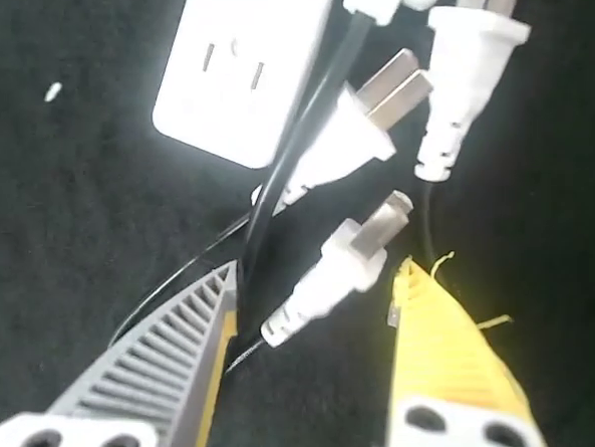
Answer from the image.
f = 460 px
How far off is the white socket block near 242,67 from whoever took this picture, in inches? Roughly 3.8in
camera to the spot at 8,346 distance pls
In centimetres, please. Roughly 14.4cm
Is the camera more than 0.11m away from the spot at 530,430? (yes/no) No
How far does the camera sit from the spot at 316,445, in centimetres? Roughly 13.4cm
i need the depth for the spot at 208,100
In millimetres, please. Roughly 100mm
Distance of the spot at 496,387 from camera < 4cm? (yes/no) No
